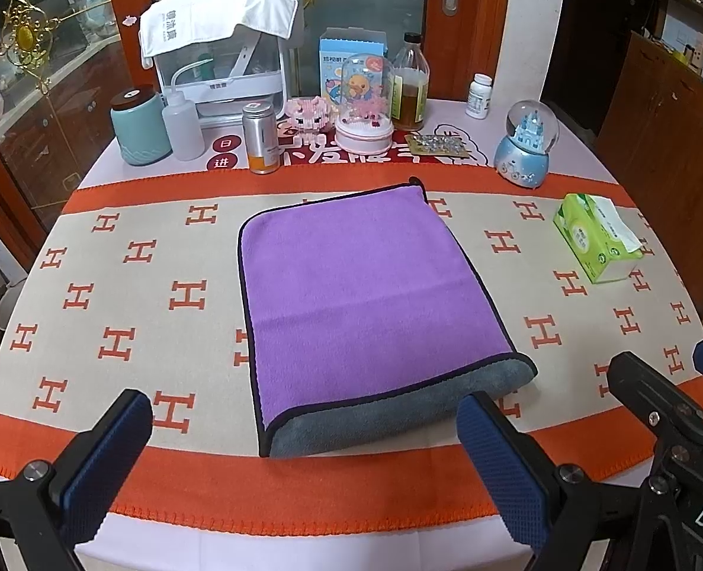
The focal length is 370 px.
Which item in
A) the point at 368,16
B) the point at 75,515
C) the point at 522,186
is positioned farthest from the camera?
the point at 368,16

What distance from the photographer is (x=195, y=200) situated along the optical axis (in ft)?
1.704

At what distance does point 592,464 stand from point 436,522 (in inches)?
7.82

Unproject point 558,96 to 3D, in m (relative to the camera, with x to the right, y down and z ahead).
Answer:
(2.022, -1.758, 2.711)

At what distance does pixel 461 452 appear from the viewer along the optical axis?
322 millimetres

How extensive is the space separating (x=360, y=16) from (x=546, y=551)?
889 millimetres

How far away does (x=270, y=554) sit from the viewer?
25.2cm

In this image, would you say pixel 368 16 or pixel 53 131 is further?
pixel 53 131

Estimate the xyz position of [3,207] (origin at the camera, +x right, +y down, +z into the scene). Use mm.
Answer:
(-1213, -291, 824)

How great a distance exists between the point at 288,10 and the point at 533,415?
692 millimetres

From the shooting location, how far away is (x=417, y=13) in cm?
65.8

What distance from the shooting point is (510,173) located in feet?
1.881

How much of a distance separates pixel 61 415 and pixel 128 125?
0.491 m

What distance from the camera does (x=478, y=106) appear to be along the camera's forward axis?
720mm

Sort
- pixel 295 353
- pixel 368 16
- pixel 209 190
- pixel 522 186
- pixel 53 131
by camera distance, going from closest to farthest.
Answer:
pixel 295 353 < pixel 209 190 < pixel 522 186 < pixel 368 16 < pixel 53 131

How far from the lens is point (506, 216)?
53.6 centimetres

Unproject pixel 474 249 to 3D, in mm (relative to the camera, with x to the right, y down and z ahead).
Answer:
(172, -49, 488)

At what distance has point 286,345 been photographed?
0.378 metres

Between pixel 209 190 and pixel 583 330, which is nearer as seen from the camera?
pixel 583 330

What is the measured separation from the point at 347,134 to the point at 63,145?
2.930 ft

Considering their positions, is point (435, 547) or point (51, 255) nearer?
point (435, 547)

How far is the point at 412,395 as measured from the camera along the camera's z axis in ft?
1.118

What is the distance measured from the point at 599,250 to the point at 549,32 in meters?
0.630
